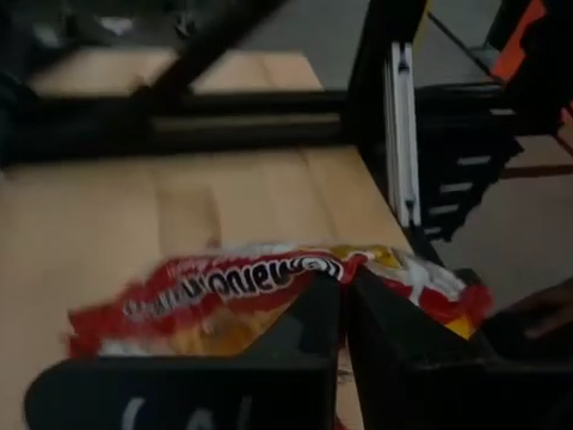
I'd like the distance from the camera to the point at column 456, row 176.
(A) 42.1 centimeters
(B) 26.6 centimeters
A
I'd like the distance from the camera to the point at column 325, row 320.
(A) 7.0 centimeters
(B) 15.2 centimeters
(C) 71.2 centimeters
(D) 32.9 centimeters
A
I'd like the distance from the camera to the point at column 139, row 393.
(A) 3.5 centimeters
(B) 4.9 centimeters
A
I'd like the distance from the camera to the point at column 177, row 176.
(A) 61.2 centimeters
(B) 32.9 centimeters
B
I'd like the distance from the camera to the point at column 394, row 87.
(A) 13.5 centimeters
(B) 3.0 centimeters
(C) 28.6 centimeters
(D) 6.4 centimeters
C
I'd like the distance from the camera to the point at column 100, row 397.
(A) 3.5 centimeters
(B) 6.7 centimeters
A
